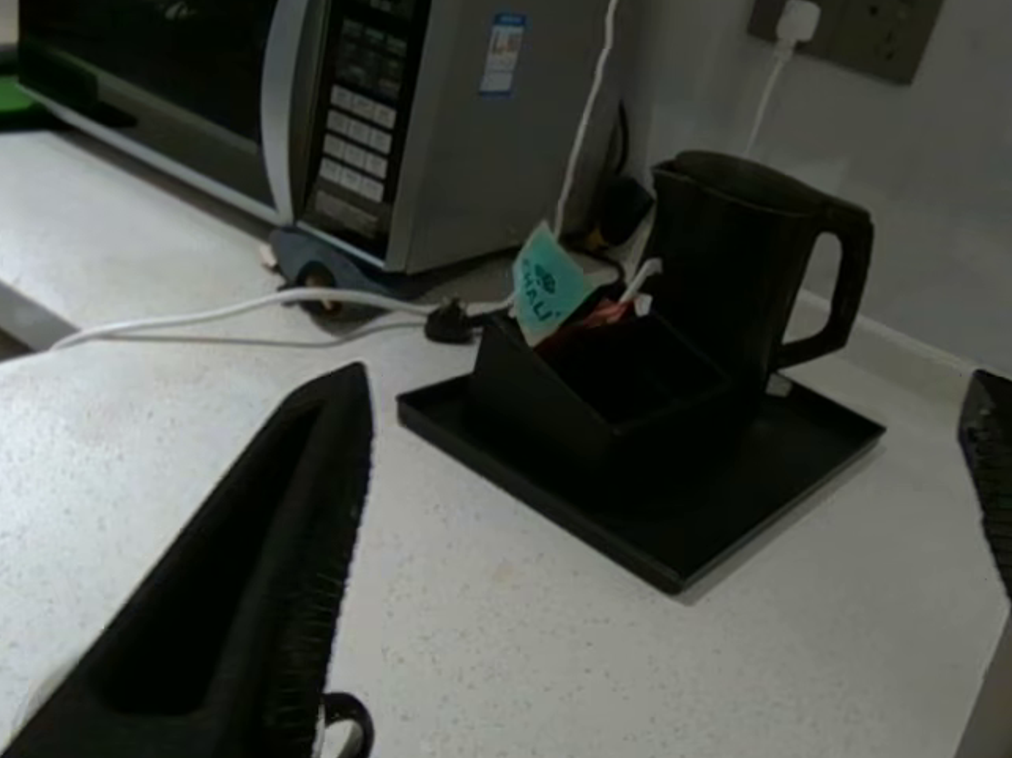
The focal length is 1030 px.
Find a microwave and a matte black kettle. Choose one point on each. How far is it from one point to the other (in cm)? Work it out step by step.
Microwave: at (320, 43), depth ≈ 80.0 cm
Matte black kettle: at (741, 221), depth ≈ 75.0 cm
Offset in the image plane ≈ 35.4 cm
Depth offset = 80.0 - 75.0 = 5.0 cm
Distance = sqrt(offset in the image plane^2 + depth offset^2) = sqrt(35.4^2 + 5.0^2) = 35.8 cm
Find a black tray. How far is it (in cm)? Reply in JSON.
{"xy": [678, 523], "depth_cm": 67.4}
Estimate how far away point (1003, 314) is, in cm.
97.8
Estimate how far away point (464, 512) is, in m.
0.636
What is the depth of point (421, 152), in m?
0.807
